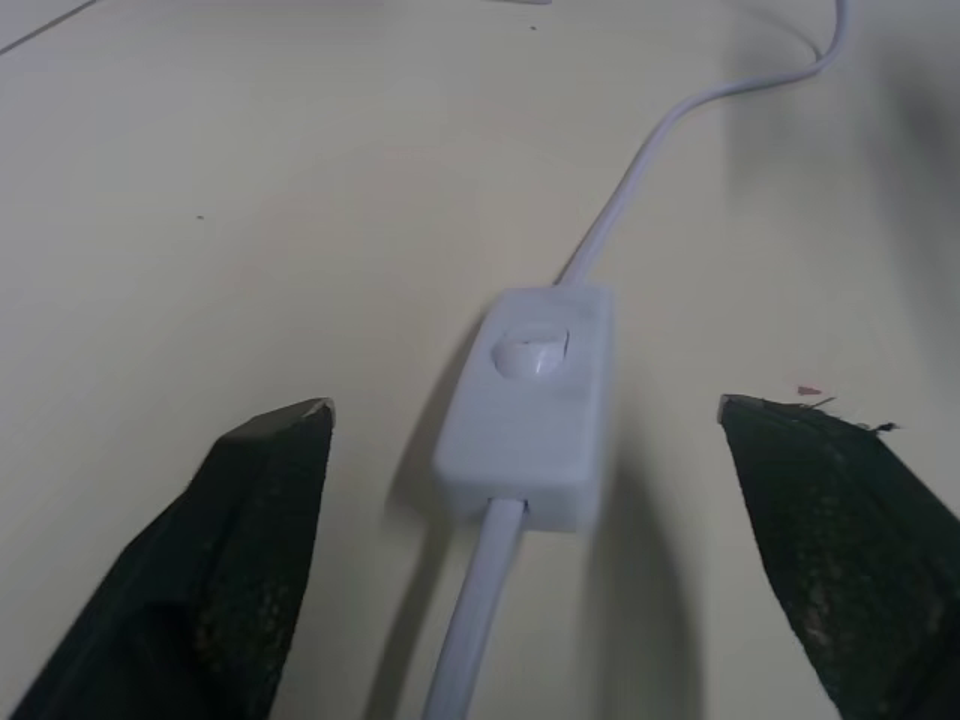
distance camera the small white oblong inline switch at (531, 351)
Give it in cm. No need to be exact. Format: JSON
Answer:
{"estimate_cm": 11}
Determine whether the small white oblong inline switch at (531, 351) is wider than 3 centimeters. Format: JSON
Answer:
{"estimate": false}
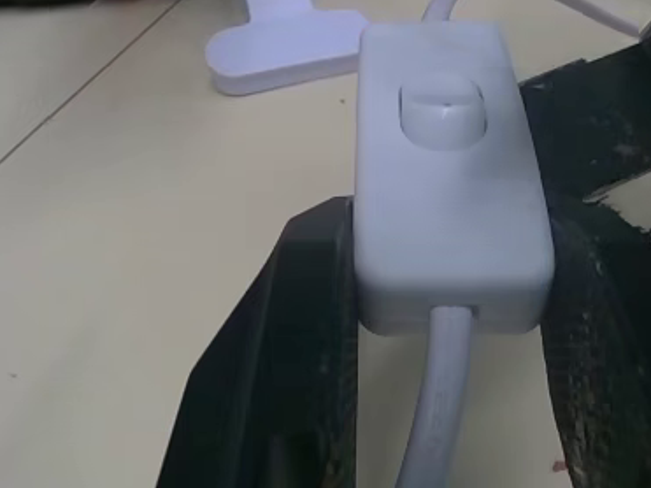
distance camera the small white oblong inline switch at (443, 114)
Give it in cm. No need to be exact. Format: JSON
Answer:
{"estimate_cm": 9}
